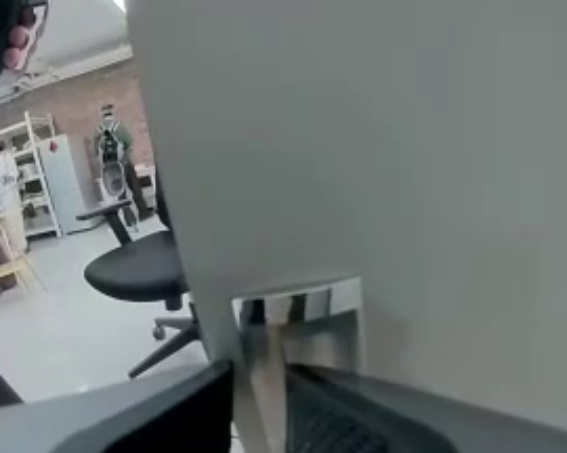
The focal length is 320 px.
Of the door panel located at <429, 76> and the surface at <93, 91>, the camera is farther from the surface at <93, 91>.
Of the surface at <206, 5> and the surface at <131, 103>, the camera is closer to the surface at <206, 5>.
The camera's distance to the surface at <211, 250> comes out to 102 millimetres.
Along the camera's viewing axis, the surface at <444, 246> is 101 millimetres out.
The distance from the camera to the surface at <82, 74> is 4140 millimetres.
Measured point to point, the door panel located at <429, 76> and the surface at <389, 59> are 14 millimetres apart.
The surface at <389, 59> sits 90 millimetres from the camera.
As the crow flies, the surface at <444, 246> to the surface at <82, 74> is 5679 millimetres.
